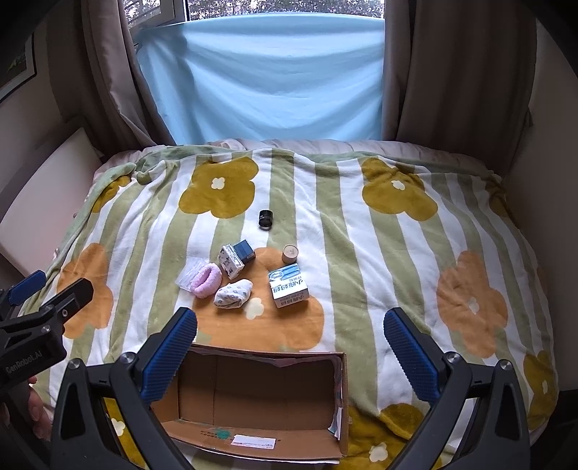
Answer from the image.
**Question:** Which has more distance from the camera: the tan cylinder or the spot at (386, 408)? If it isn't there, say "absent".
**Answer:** the tan cylinder

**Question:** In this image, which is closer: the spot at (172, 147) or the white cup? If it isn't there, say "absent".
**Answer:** absent

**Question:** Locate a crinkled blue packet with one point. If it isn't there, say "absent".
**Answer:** absent

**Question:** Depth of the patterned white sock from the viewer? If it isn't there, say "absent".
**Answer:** 39.0 cm

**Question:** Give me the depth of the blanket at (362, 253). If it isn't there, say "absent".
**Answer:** 45.5 cm

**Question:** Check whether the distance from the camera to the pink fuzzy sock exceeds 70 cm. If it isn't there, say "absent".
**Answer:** no

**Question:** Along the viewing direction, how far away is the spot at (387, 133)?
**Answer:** 74.3 cm

